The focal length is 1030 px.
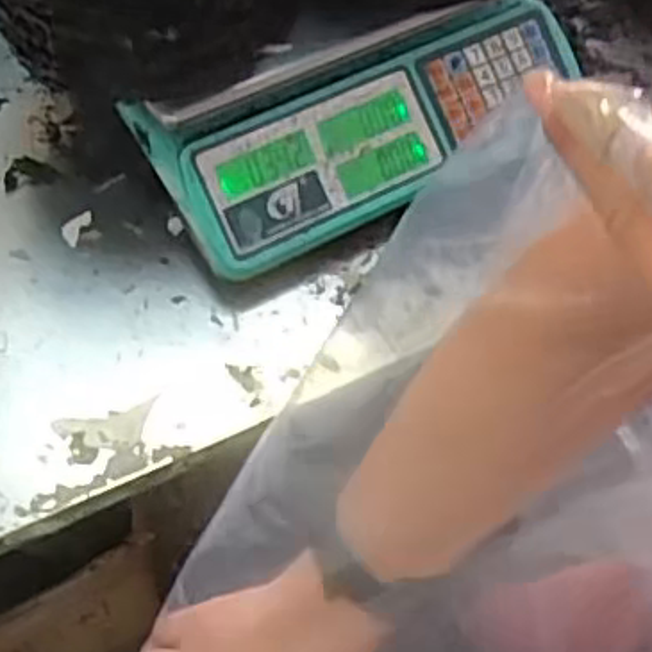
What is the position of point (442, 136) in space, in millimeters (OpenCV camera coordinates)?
(85, -139, 748)

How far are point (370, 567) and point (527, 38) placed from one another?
495 mm

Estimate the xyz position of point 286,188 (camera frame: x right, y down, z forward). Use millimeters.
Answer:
(-27, -96, 709)

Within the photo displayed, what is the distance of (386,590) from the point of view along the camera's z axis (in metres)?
0.43

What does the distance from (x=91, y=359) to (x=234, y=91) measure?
0.21 m

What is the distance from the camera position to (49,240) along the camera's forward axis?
0.74m

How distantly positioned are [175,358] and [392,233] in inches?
6.98

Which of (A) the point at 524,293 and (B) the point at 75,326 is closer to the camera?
(A) the point at 524,293

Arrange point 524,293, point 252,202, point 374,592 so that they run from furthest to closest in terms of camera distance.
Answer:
point 252,202 → point 374,592 → point 524,293

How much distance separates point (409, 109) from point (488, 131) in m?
0.06

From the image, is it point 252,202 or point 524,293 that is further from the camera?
point 252,202

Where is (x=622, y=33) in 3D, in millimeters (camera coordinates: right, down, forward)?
(256, -254, 884)

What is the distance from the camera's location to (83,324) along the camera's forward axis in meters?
0.71

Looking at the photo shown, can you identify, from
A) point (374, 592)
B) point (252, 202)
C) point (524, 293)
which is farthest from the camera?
point (252, 202)

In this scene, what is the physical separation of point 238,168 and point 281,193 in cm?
3.5

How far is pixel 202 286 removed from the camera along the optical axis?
28.51 inches

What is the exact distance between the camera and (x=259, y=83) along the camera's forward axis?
69.7 cm

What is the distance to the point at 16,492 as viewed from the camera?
63.6cm

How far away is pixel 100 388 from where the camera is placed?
68.0 centimetres

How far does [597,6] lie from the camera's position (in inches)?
35.19

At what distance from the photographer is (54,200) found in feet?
2.49

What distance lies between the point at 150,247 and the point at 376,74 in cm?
20.7

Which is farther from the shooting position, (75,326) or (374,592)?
(75,326)
